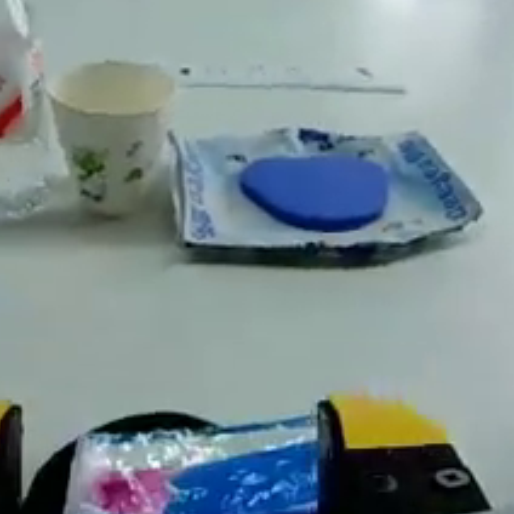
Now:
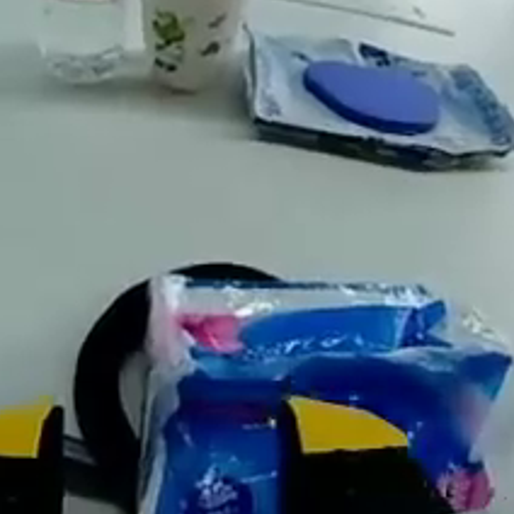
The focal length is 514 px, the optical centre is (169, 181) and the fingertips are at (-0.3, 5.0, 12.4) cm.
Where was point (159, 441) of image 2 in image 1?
out of view
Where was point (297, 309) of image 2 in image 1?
[226, 456]
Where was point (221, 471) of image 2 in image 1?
out of view
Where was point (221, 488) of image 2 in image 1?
out of view
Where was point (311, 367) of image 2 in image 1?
out of view
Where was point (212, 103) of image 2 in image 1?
[143, 227]
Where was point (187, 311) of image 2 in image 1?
[112, 471]
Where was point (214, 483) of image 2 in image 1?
out of view
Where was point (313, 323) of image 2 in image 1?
[241, 471]
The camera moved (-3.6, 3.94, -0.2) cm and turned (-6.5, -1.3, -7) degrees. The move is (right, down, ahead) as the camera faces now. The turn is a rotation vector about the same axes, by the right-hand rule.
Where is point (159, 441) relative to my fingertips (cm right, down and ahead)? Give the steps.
In image 1: out of view, so can't triangulate
Estimated depth ≈ 13.6 cm
Right of the camera ≈ -0.3 cm
Down from the camera ≈ 7.6 cm
Offset = (right, down, depth) - fingertips = (-0.3, 7.6, 13.6) - (-0.3, 5.0, 12.4) = (0.0, 2.6, 1.2) cm
Between the fingers? no
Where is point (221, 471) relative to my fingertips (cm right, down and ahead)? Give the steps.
In image 1: out of view, so can't triangulate
Estimated depth ≈ 13.3 cm
Right of the camera ≈ 1.5 cm
Down from the camera ≈ 8.5 cm
Offset = (right, down, depth) - fingertips = (1.5, 8.5, 13.3) - (-0.3, 5.0, 12.4) = (1.8, 3.5, 0.9) cm
Between the fingers? no
